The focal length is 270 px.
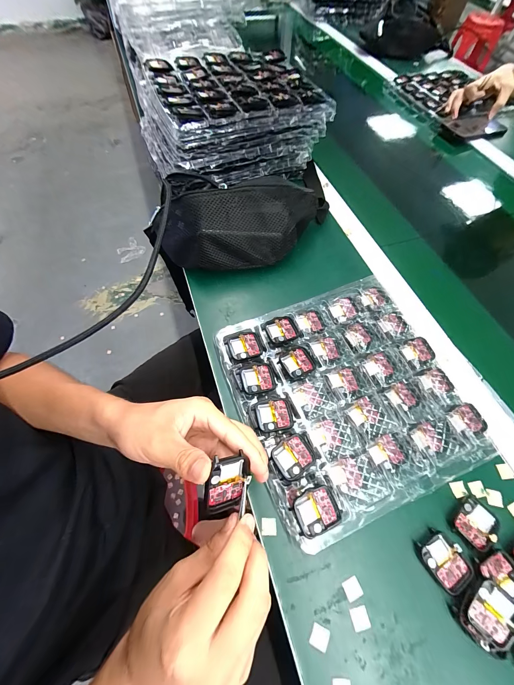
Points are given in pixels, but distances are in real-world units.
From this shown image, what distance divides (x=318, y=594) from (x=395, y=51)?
1446 mm

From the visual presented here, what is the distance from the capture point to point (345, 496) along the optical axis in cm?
28.3

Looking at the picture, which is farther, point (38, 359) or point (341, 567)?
point (341, 567)

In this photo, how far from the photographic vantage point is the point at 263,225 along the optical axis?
0.40 meters

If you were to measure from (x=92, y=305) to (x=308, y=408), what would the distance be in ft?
4.10

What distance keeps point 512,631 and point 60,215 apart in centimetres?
203.0

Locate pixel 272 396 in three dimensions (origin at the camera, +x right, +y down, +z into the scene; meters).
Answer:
(0.019, 0.066, 0.326)

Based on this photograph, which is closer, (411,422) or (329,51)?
(411,422)

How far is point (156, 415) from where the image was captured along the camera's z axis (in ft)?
0.80

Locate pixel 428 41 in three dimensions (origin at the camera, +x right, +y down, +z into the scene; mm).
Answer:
(562, -987, 871)

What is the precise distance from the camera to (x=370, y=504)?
0.28 m

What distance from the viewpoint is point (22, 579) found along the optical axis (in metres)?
0.23

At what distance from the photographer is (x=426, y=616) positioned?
0.25 m

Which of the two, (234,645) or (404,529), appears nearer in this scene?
(234,645)

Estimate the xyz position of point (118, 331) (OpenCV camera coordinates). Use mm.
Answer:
(-626, -48, 1201)

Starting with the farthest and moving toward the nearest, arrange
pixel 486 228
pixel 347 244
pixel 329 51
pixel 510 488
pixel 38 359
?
pixel 329 51 > pixel 486 228 > pixel 347 244 > pixel 510 488 > pixel 38 359

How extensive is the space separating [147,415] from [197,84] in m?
0.57

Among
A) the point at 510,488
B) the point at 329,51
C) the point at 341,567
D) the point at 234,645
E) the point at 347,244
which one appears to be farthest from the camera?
the point at 329,51

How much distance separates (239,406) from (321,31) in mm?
1456

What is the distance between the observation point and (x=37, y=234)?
1450 millimetres

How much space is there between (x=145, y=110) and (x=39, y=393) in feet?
1.88

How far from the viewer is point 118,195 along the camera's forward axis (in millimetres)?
1469

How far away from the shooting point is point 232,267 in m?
0.43
